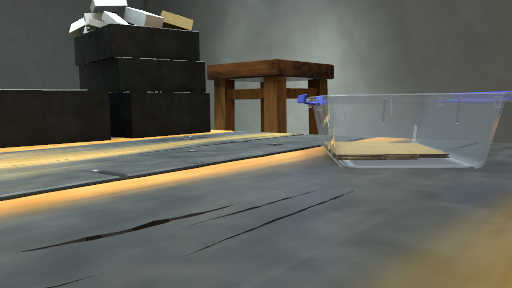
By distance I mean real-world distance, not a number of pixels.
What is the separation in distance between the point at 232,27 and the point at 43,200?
19.434 feet

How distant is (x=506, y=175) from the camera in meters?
0.40

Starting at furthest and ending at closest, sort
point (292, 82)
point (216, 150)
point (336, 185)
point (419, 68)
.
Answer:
1. point (292, 82)
2. point (419, 68)
3. point (216, 150)
4. point (336, 185)

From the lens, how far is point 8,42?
5.68 meters

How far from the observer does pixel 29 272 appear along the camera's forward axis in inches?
7.23

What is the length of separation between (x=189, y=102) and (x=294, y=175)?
584 millimetres

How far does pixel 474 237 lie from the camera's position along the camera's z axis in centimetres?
22.1

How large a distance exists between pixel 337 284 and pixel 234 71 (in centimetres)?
260.2

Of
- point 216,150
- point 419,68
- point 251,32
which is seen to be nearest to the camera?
point 216,150

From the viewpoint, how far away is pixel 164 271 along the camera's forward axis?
0.599 ft

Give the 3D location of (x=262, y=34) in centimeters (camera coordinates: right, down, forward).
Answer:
(8.5, -142.7, 568.3)

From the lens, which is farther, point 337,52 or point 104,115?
point 337,52

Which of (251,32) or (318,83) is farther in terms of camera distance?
(251,32)

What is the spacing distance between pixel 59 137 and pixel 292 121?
15.760 feet

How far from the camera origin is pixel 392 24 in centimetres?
456.9

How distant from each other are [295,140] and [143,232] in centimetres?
55.0

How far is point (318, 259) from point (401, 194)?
153mm

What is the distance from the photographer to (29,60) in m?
5.89

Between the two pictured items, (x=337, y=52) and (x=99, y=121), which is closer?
(x=99, y=121)

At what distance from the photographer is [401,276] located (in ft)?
0.57

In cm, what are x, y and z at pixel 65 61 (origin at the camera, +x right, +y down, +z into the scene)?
(-274.1, -118.7, 627.4)

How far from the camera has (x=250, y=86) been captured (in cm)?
589.0

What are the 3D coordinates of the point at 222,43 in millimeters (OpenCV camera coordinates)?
(-473, -1418, 6154)
